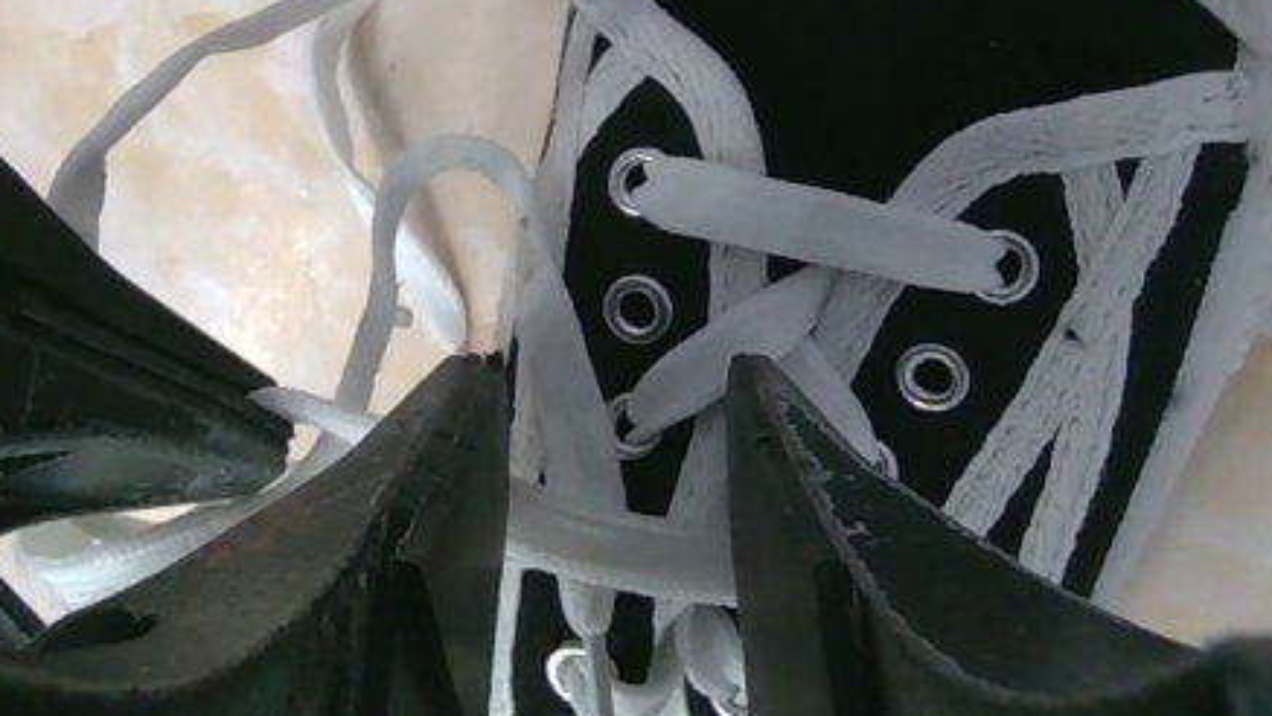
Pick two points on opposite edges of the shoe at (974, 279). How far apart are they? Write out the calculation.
True size ≈ 9.0 cm
Edge pixels: (565, 50), (1210, 411)
Size in the image = √((1210 − 565)² + (411 − 50)²) = 739 px
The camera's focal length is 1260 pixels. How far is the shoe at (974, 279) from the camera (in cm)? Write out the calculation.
Distance = focal length × true size / size in the image = 1260 × 9.0 / 739 = 15.3 cm
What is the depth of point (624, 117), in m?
0.154
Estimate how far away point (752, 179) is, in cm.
14.6
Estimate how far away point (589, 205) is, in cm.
15.6
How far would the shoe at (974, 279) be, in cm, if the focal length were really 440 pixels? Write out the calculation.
Distance = focal length × true size / size in the image = 440 × 9.0 / 739 = 5.4 cm
